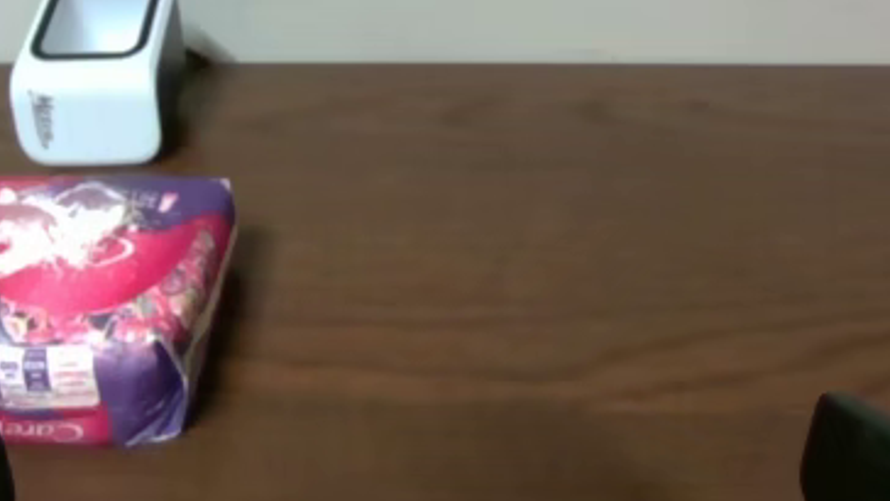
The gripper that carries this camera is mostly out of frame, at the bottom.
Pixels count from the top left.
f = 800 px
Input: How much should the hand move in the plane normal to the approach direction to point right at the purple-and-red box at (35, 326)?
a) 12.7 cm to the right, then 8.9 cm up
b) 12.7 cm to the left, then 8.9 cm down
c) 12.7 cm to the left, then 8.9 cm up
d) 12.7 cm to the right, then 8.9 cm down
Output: b
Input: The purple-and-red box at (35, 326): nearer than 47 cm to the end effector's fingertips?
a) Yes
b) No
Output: a
